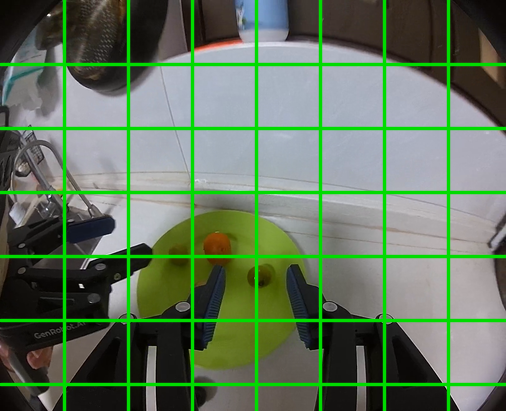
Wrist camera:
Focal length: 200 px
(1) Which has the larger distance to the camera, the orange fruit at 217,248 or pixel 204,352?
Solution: the orange fruit at 217,248
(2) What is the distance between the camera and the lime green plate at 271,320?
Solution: ~193mm
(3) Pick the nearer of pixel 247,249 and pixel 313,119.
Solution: pixel 313,119
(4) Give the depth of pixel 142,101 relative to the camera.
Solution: ~211mm
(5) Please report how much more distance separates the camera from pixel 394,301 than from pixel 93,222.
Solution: ~65mm
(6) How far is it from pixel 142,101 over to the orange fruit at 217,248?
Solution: ~237mm
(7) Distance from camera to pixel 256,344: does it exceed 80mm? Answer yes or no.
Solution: yes
